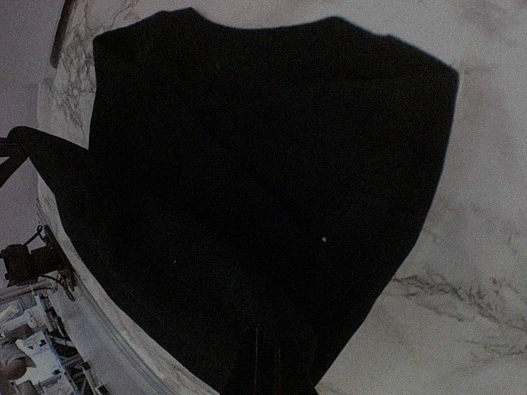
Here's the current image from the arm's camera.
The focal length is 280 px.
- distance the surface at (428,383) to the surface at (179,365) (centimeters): 26.2
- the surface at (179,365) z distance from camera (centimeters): 28.0
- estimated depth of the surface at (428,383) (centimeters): 12.0
